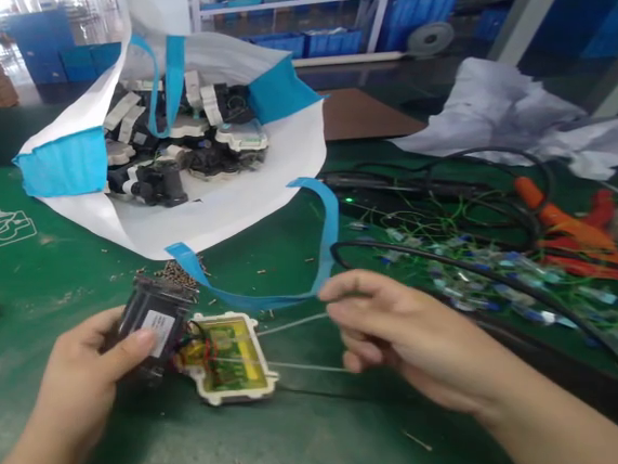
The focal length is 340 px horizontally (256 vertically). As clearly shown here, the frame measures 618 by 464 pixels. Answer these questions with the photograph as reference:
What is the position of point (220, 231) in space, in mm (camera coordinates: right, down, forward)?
(-93, 4, 403)

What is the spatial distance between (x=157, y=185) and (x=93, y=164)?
192 mm

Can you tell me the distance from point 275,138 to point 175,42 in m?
0.260

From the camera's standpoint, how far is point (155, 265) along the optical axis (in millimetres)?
426

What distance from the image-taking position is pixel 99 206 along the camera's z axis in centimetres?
31.0

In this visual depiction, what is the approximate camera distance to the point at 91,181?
0.306 metres

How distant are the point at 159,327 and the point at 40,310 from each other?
208 millimetres

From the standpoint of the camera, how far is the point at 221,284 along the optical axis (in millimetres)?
422

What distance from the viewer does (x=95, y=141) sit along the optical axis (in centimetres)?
29.1

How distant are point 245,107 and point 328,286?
38.0 cm

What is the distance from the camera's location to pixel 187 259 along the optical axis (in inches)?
14.20

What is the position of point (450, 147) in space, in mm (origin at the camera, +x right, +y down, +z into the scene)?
(247, -214, 784)

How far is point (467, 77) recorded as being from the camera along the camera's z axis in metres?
0.665

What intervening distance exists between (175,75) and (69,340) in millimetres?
391

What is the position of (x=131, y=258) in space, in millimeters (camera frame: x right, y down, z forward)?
(-216, 56, 425)

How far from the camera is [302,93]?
456 millimetres

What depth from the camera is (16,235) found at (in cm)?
41.9
